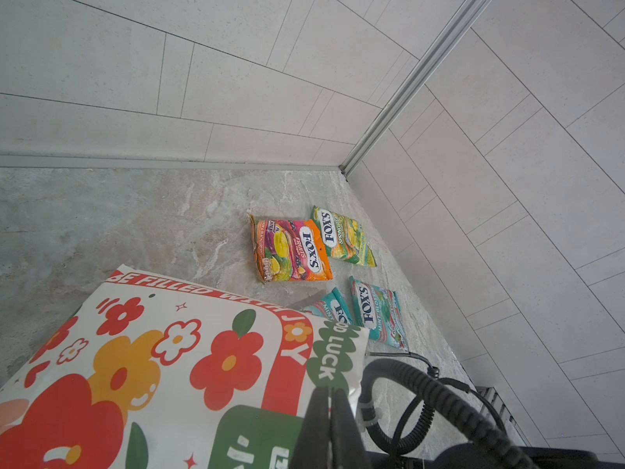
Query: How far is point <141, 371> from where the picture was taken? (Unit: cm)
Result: The distance from the camera to point <141, 371> is 15.8 cm.
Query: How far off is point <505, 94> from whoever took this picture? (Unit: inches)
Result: From the viewpoint of this photo, point <505, 94> is 22.8 in away.
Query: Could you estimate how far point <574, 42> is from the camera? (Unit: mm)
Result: The range from the camera to point <574, 42> is 494 mm.
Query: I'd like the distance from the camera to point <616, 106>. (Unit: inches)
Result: From the lens, point <616, 106> is about 18.2 in away.
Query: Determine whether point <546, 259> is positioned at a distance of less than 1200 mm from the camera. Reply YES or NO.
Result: YES.
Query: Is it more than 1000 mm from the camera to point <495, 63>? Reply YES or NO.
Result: NO.
